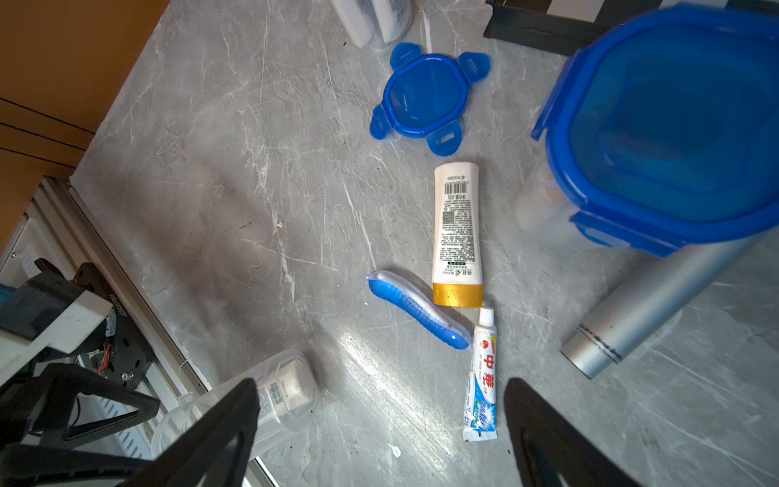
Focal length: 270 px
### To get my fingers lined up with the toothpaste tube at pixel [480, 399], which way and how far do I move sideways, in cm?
Looks like 8.2 centimeters right.

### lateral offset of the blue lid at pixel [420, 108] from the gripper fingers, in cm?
About 3.7 centimeters right.

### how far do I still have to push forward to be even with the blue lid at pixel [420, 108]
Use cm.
23.8 centimeters from the fingertips.

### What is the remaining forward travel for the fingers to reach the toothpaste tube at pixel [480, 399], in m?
Approx. 0.086 meters.

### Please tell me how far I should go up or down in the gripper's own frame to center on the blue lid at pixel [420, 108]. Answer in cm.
It's 7.3 centimeters up.

